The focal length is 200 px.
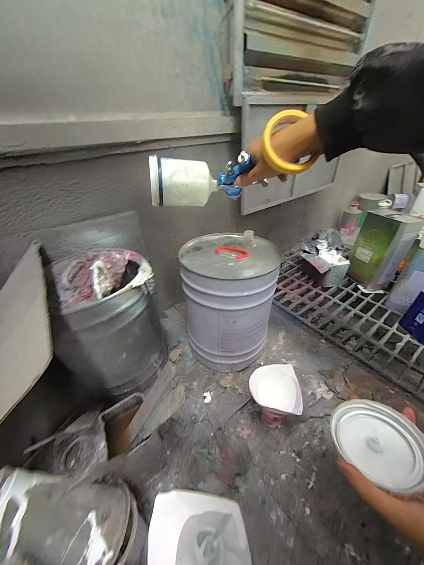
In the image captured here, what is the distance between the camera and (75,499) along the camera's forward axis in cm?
24.2

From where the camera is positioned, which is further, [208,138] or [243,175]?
[208,138]

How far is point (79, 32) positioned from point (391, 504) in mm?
871

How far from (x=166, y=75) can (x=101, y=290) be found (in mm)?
569

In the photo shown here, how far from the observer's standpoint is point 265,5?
1.746 feet

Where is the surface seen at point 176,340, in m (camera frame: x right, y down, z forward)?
(-0.126, 0.205, 0.722)

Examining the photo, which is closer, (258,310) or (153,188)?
(153,188)

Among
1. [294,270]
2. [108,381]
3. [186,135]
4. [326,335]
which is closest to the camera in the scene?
[108,381]

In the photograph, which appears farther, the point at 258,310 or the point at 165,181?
the point at 258,310

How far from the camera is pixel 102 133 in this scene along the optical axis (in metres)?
0.482

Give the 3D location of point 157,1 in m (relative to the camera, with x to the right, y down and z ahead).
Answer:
(-0.119, -0.615, 0.446)

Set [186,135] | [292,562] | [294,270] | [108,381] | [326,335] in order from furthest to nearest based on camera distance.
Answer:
[294,270], [326,335], [186,135], [108,381], [292,562]

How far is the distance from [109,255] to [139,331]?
0.189 metres

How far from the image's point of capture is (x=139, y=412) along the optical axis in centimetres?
37.7

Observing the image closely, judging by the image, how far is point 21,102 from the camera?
40.9 centimetres

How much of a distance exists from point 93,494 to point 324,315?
2.576ft

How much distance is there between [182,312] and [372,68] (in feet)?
2.560

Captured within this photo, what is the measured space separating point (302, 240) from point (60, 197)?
1.183m

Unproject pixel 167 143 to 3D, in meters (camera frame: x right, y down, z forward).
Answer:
(-0.125, -0.387, 0.566)

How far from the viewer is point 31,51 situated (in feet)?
1.264

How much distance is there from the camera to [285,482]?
41.6 centimetres

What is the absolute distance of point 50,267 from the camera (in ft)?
1.673

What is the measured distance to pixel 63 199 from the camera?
0.502 metres
